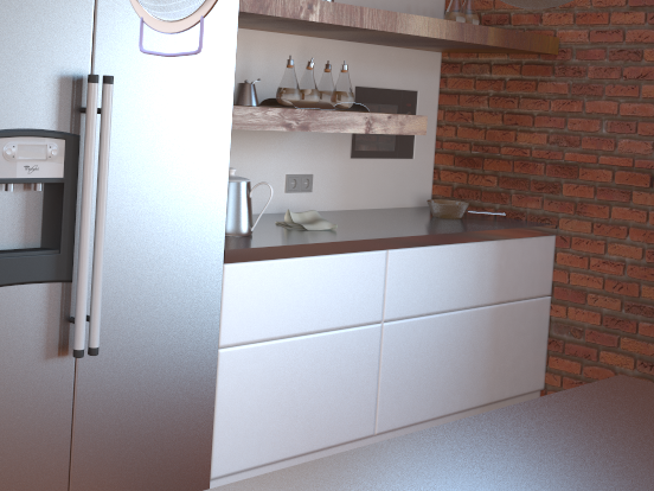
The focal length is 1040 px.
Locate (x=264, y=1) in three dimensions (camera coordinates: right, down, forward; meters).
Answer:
(-0.20, -0.80, 3.39)

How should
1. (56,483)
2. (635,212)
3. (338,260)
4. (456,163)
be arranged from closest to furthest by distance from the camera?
1. (56,483)
2. (338,260)
3. (635,212)
4. (456,163)

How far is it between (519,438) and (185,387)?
6.28ft

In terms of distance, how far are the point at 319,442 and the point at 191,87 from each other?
141 centimetres

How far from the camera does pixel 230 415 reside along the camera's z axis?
3473 millimetres

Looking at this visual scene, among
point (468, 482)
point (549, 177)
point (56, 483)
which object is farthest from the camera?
point (549, 177)

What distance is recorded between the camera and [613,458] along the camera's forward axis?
1.48 metres

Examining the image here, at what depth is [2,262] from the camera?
9.04 feet

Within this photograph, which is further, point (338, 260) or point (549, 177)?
point (549, 177)

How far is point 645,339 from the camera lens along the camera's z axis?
4.54m

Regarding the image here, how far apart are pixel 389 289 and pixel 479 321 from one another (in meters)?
0.63

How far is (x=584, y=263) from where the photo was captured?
470cm

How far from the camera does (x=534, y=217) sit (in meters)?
4.86

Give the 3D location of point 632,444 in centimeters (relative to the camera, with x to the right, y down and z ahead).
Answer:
(44, 28, 155)

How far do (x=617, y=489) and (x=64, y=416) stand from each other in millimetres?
1977

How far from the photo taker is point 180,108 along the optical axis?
312 centimetres

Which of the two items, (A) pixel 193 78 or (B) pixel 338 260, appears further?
(B) pixel 338 260

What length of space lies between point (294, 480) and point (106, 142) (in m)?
1.77

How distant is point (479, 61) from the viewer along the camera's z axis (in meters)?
5.02

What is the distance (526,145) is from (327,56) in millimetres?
1040

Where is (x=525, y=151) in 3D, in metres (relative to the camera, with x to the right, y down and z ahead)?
(0.92, -0.44, 4.86)

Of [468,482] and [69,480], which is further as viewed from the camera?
[69,480]

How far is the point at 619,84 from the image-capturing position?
4.53 m
